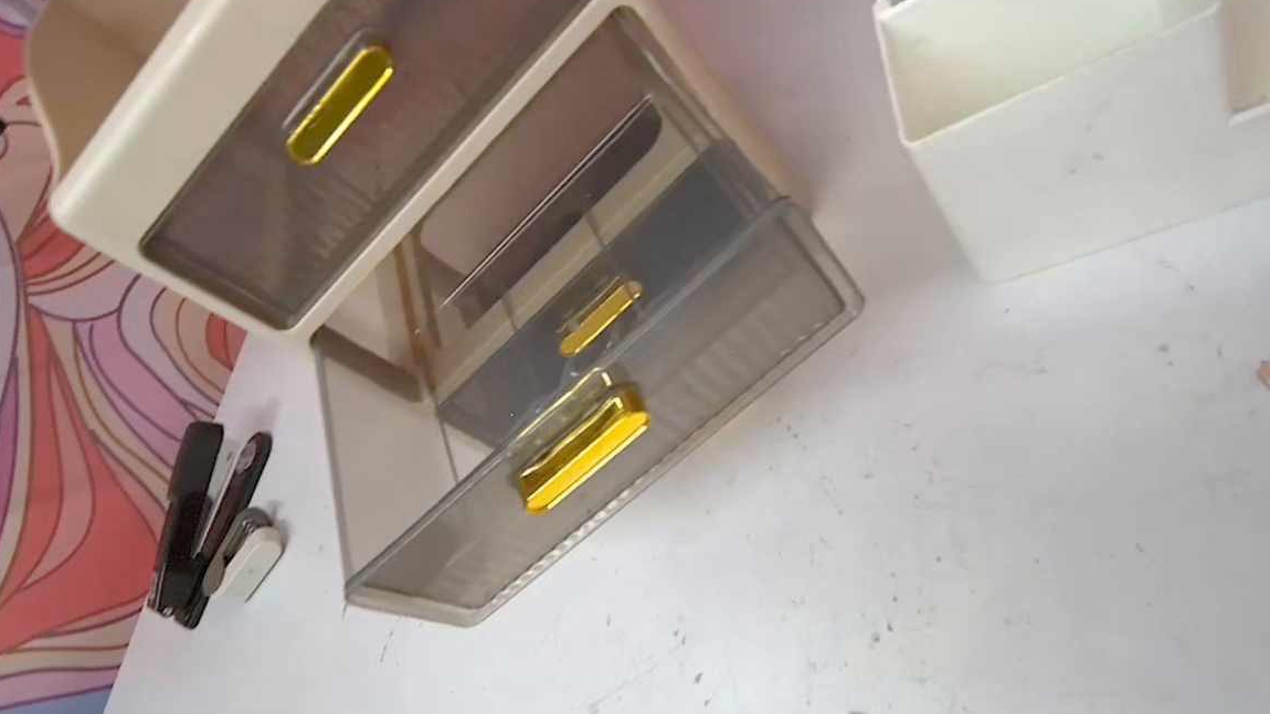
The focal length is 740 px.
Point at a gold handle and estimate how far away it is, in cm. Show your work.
Position in the image: (618, 419)
Endpoints: (525, 500), (642, 401)
Size in the image = sqrt((642 - 525)^2 + (500 - 401)^2) = 153 px
Physical size: about 5.1 cm
Distance = focal length * physical size / size in the image = 740 * 5.1 / 153 = 24.7 cm
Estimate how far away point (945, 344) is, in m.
0.307
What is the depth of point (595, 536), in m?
0.379
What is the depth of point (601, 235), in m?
0.347
